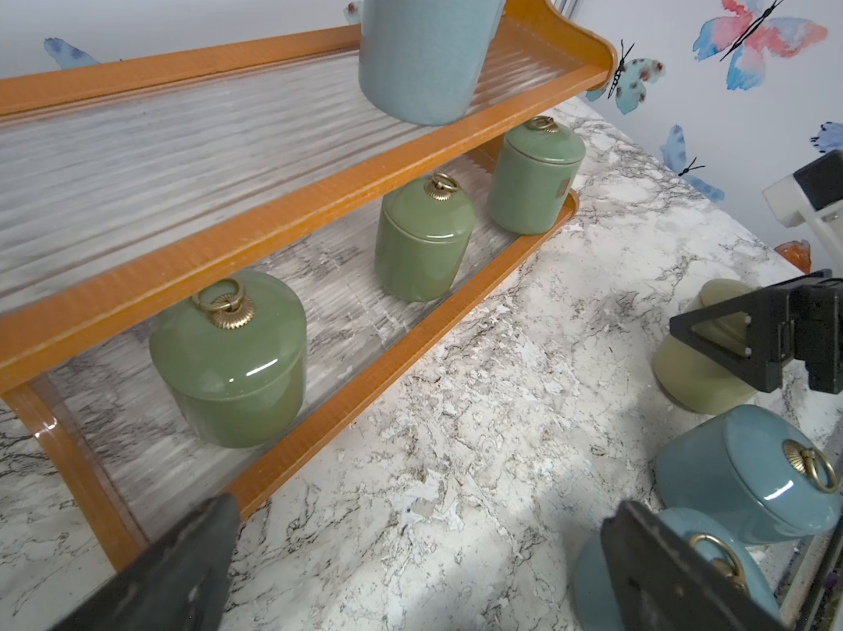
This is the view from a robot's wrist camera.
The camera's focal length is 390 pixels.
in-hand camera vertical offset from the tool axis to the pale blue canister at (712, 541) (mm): down 109
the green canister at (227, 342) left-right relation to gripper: left
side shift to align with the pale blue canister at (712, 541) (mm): right 151
